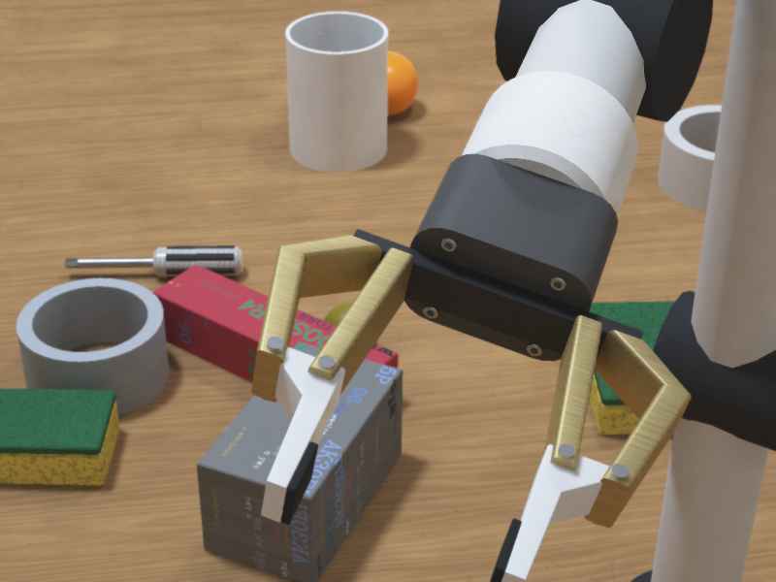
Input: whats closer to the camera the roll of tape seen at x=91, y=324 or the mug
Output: The roll of tape is closest.
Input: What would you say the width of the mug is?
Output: Just about 82mm.
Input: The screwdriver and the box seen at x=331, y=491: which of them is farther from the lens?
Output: The screwdriver is farther.
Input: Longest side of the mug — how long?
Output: It measures roughly 138mm.
